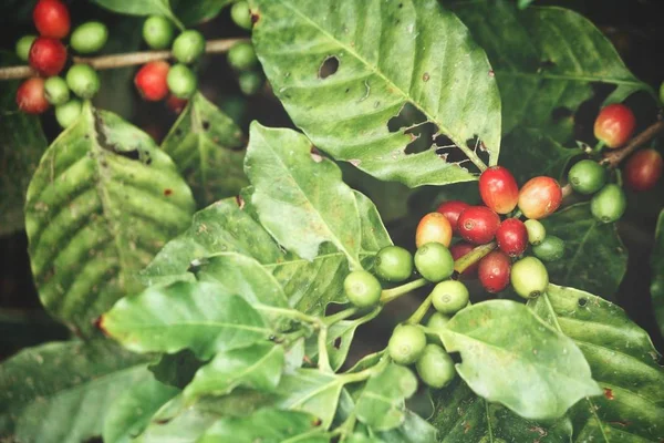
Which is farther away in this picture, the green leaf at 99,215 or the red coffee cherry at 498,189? The green leaf
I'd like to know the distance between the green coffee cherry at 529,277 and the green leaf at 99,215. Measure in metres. ~0.166 meters
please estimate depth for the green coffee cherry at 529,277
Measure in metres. ~0.305 meters
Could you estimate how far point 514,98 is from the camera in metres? ~0.366 meters
